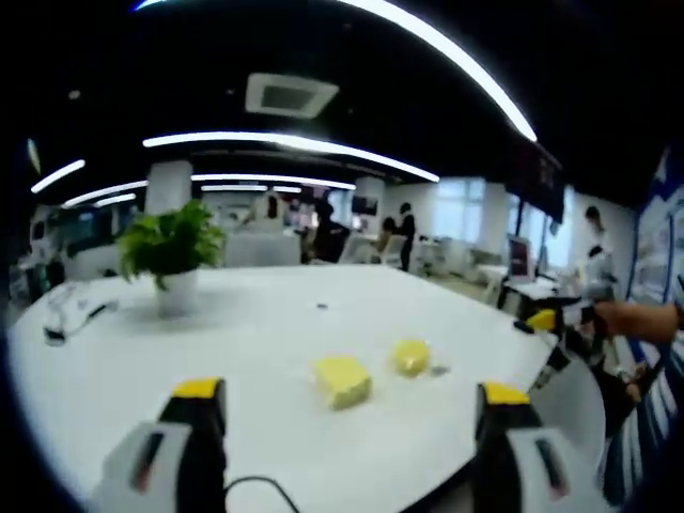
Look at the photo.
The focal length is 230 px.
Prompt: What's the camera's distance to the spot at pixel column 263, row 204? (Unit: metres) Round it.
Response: 2.53 m

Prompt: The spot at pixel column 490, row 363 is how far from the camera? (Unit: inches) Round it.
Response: 17 in

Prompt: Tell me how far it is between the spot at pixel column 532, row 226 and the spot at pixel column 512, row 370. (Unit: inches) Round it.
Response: 170 in

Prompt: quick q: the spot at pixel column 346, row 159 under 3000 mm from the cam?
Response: no

